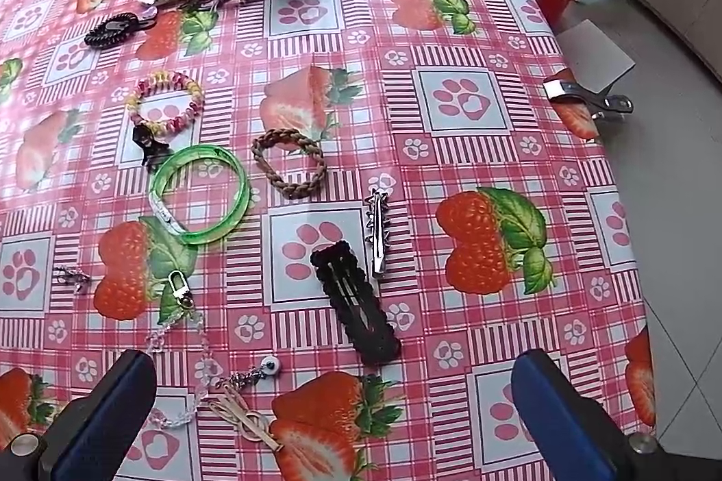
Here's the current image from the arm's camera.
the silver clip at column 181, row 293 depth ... 0.273 metres
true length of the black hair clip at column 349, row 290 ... 0.084 metres
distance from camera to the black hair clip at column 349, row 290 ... 0.270 metres
